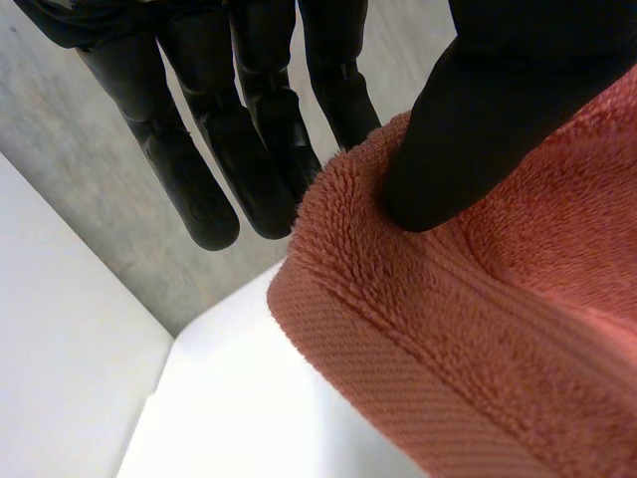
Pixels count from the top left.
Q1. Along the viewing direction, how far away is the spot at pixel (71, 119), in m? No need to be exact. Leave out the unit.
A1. 0.55

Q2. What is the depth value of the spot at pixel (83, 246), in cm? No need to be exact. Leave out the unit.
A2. 58

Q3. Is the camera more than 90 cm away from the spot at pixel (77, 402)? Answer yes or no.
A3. No.

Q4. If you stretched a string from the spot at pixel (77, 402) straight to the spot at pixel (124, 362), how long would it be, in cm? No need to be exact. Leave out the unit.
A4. 10

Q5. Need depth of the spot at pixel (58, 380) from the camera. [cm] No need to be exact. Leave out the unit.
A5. 40

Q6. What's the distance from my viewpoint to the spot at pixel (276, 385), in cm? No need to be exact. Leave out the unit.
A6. 36

